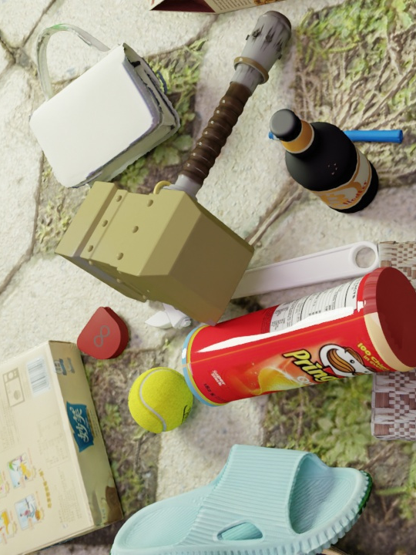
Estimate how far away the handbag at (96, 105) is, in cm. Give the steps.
Opposite edges: (75, 25), (75, 187)
Actual span across the view ≈ 18.4 cm
Apparent span = 187 - 25 = 162 px
Focal length ≈ 710 px
Depth = focal length · actual span / apparent span = 710 · 18.4 / 162 = 80.6 cm
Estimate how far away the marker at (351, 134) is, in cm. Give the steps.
Opposite edges: (267, 136), (403, 136)
Actual span across the view ≈ 13.7 cm
Apparent span = 403 - 267 = 136 px
Depth = focal length · actual span / apparent span = 710 · 13.7 / 136 = 71.5 cm
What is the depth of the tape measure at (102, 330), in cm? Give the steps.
Opposite edges: (115, 312), (86, 354)
Actual span across the view ≈ 5.7 cm
Apparent span = √((115 - 86)² + (354 - 312)²) = 51 px
Depth = focal length · actual span / apparent span = 710 · 5.7 / 51 = 79.4 cm
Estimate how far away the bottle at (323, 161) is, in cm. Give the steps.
Opposite edges: (275, 112), (368, 204)
Actual span across the view ≈ 11.6 cm
Apparent span = √((368 - 275)² + (204 - 112)²) = 131 px
Depth = focal length · actual span / apparent span = 710 · 11.6 / 131 = 62.9 cm
